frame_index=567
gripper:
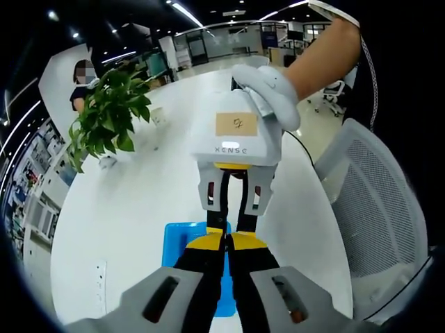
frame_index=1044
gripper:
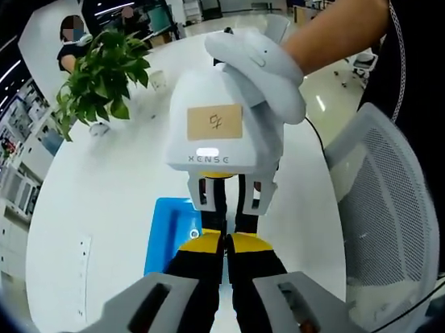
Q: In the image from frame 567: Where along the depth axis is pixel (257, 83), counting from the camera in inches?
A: 3.2
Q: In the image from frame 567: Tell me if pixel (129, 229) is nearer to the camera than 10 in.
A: No
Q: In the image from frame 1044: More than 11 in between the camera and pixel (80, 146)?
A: Yes
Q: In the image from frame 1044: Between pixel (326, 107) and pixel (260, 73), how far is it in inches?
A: 69.9
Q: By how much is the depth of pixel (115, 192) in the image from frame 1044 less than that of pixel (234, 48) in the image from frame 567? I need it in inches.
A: 164.4
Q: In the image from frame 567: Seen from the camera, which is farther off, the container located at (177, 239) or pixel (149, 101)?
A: pixel (149, 101)
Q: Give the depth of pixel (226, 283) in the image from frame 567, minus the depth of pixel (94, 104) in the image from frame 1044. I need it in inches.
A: -6.7
